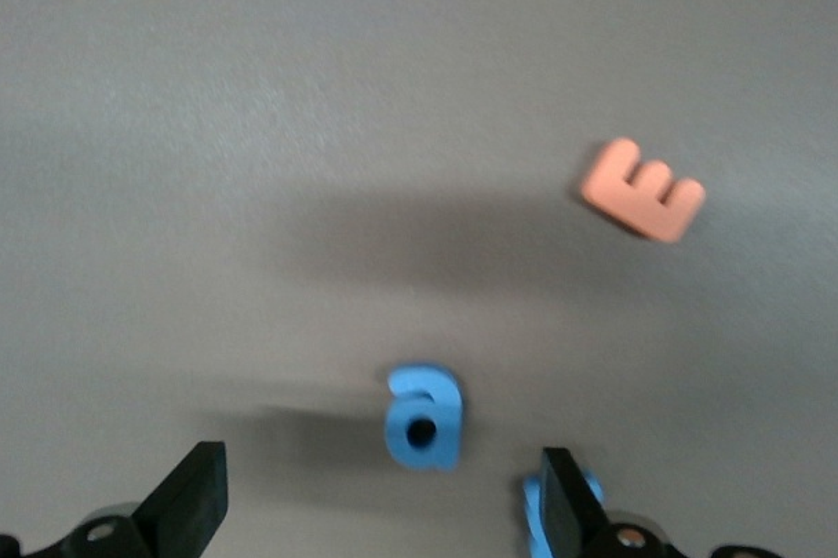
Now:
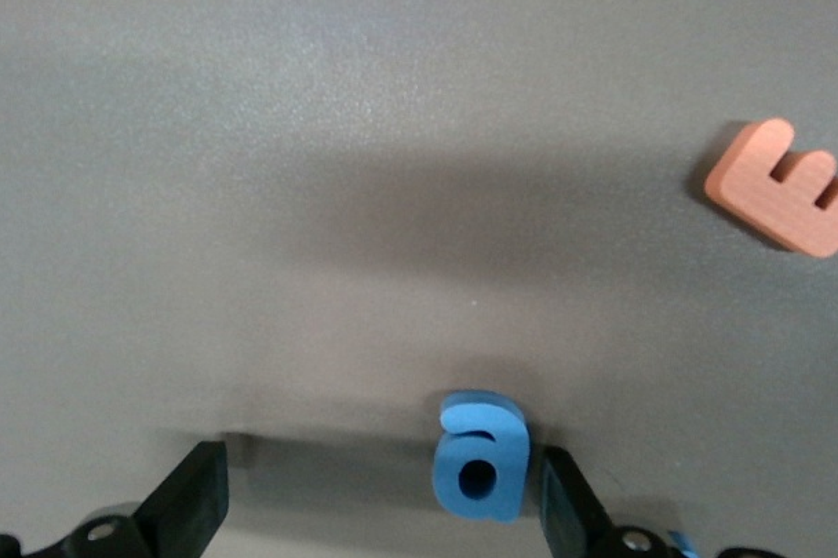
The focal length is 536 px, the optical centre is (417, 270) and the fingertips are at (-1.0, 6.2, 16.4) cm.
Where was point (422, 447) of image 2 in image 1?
[376, 412]
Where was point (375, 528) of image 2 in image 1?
[346, 487]
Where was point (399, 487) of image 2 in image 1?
[359, 446]
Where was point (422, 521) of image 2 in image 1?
[382, 478]
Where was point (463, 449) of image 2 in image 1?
[408, 409]
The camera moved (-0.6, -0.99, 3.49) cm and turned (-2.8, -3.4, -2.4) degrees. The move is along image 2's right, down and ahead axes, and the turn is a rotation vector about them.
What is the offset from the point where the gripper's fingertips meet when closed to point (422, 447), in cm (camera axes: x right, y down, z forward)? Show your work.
In image 1: (376, 412)
Lens distortion: small
Corrected for the turn = (376, 412) rotated by (2.8, 3.4, 2.4) degrees = (403, 383)
Shift in y = 383 − 447 = -64 px
Pixels from centre = 383 − 270 = 113 px
Depth = (focal length × move down − pixels from centre × move ahead) / shift = (536 × (-0.99) − 113 × 3.49) / (-64) = (-530.64 − 394.37) / (-64) = -925.01 / (-64) = 14.5 cm
Right of the camera = (x − centre x) × depth / focal length = (422 − 417) × 14.5 / 536 = 0.1 cm
Down from the camera = (y − centre y) × depth / focal length = (447 − 270) × 14.5 / 536 = 4.8 cm
Offset = (right, down, depth) − fingertips = (0.1, 4.8, 14.5) − (-1.0, 6.2, 16.4) = (1.1, -1.4, -1.9) cm
If I closed now, would that point be between the fingertips? maybe
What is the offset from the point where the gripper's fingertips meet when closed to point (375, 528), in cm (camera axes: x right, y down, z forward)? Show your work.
In image 1: (346, 487)
Lens distortion: small
Corrected for the turn = (346, 487) rotated by (2.8, 3.4, 2.4) degrees = (371, 453)
Shift in y = 453 − 528 = -75 px
Pixels from centre = 453 − 270 = 183 px
Depth = (focal length × move down − pixels from centre × move ahead) / shift = (536 × (-0.99) − 183 × 3.49) / (-75) = (-530.64 − 638.67) / (-75) = -1169.31 / (-75) = 15.6 cm
Right of the camera = (x − centre x) × depth / focal length = (375 − 417) × 15.6 / 536 = -1.2 cm
Down from the camera = (y − centre y) × depth / focal length = (528 − 270) × 15.6 / 536 = 7.5 cm
Offset = (right, down, depth) − fingertips = (-1.2, 7.5, 15.6) − (-1.0, 6.2, 16.4) = (-0.2, 1.3, -0.8) cm
If I closed now, would that point be between the fingertips? maybe
